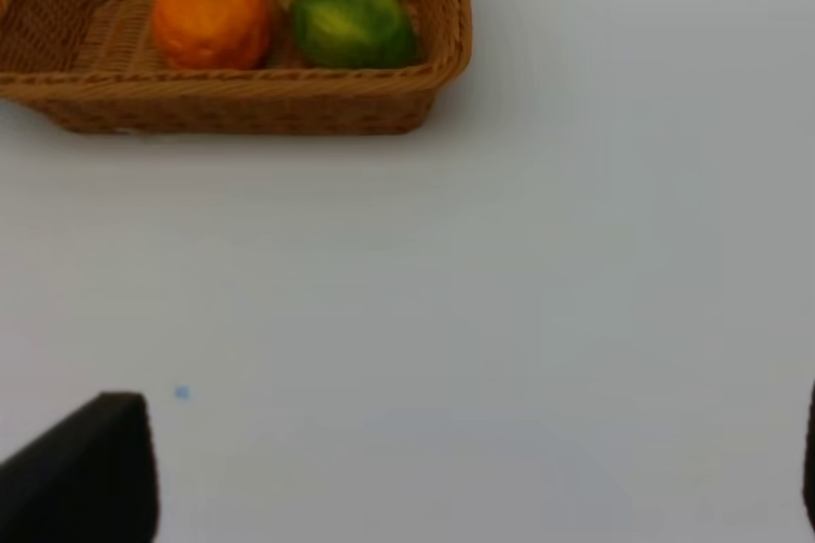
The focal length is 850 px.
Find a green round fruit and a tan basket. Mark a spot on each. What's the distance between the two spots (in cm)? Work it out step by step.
Green round fruit: pixel (349, 26), depth ≈ 51.2 cm
Tan basket: pixel (79, 61), depth ≈ 57.3 cm
Gap across the image ≈ 18.7 cm
Depth gap = 57.3 − 51.2 = 6.1 cm
Straight-line distance = √(gap across the image² + depth gap²) = √(18.7² + 6.1²) = 19.7 cm
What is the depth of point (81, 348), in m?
0.438
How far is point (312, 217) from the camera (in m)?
0.499
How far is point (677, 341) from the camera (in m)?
0.443
